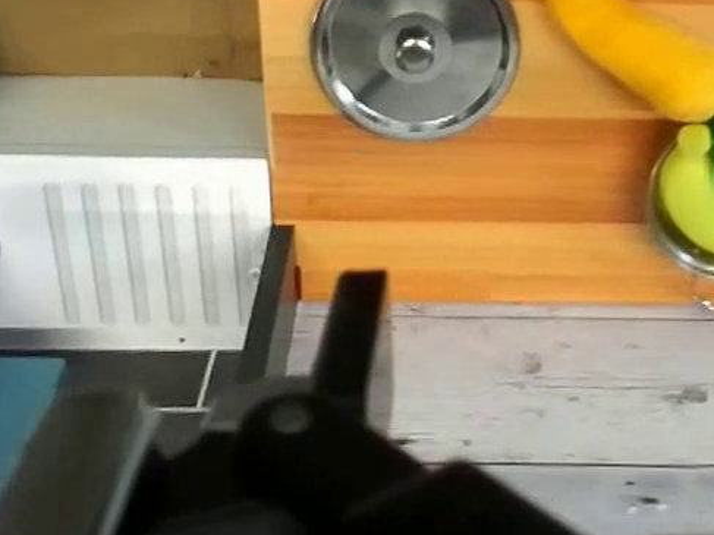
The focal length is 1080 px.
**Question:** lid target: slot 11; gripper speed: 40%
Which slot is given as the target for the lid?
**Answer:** slot 11

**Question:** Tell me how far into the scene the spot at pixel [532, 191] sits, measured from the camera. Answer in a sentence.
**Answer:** The distance from the camera to the spot at pixel [532, 191] is 0.539 m.

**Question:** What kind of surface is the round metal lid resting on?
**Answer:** It is resting on a wooden surface with light and darker brown strips.

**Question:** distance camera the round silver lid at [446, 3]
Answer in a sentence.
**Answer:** In camera coordinates, the round silver lid at [446, 3] has a depth of 0.481 m.

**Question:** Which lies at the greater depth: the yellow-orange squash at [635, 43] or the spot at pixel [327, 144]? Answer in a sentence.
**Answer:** Between the yellow-orange squash at [635, 43] and the spot at pixel [327, 144], the object deeper in the scene is the spot at pixel [327, 144].

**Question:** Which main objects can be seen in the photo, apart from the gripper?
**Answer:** Metal lid, yellow-orange and green vegetable-like items, metal bowl, white ridged panel

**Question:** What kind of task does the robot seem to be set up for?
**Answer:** Handling kitchen items, perhaps toy food or cookware

